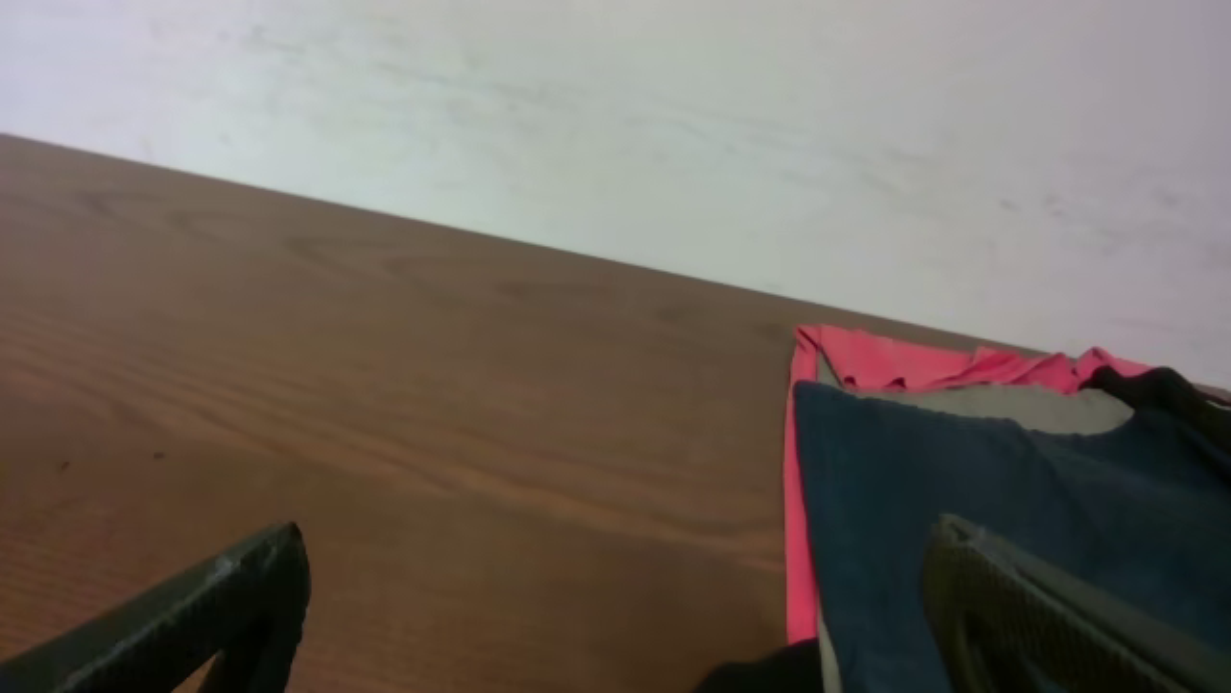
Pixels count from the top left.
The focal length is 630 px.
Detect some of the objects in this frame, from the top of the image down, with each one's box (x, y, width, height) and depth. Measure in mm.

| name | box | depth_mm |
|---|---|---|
| pink cloth | [783, 325, 365, 318] | 477 |
| gray cloth | [817, 354, 316, 81] | 464 |
| black cloth | [1083, 366, 148, 88] | 469 |
| dark blue cloth | [794, 383, 437, 310] | 364 |

